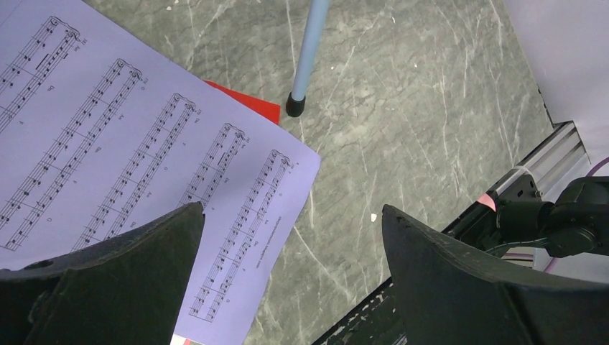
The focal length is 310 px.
Going straight to the red page near [248, 104] from the white sheet-music page near [129, 144], does the wrist move toward the image's right or left side?
=> right
After rotating the photo 90 degrees clockwise, is the red page near [248, 104] lower or higher than the white sheet-music page near [129, 144]?
=> lower
